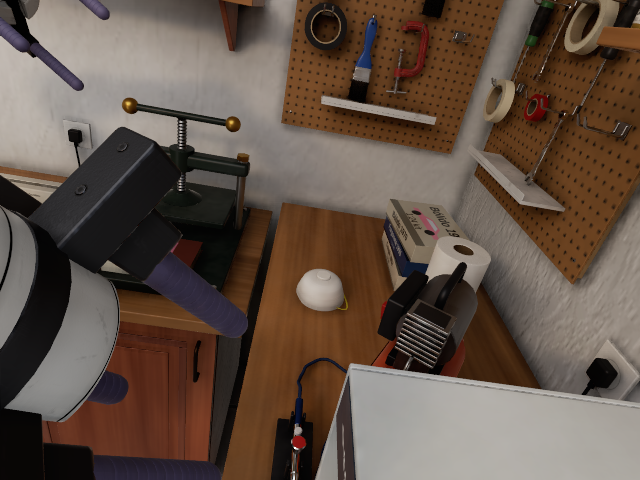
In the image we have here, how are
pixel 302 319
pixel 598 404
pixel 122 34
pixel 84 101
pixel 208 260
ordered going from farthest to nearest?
pixel 84 101
pixel 122 34
pixel 208 260
pixel 302 319
pixel 598 404

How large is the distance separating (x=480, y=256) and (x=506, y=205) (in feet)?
1.089

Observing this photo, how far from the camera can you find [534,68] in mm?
1055

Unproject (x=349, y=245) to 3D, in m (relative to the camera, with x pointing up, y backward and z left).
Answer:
(-0.017, -1.242, -0.090)

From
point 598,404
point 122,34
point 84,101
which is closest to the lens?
point 598,404

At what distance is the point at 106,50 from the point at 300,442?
1221 mm

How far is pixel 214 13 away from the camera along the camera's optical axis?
45.64 inches

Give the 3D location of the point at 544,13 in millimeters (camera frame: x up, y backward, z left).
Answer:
(558, -1003, -553)

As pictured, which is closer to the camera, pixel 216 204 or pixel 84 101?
pixel 216 204

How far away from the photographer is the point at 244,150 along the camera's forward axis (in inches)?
53.40

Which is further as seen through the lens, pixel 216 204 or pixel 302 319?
pixel 216 204

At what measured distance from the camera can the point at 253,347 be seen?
0.815 metres

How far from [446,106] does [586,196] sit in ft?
1.914

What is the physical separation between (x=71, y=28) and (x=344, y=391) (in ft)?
4.450

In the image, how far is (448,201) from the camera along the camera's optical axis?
1.440 meters

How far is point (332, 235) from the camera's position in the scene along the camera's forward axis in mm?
1278

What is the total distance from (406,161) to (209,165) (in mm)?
646

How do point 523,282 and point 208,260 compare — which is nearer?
point 523,282

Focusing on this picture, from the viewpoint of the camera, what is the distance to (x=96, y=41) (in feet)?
3.931

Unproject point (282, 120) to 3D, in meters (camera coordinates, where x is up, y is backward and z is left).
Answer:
(0.377, -1.284, 0.118)

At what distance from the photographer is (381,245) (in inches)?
50.34

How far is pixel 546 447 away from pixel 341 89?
1136mm

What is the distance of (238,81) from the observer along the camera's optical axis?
124.9 centimetres
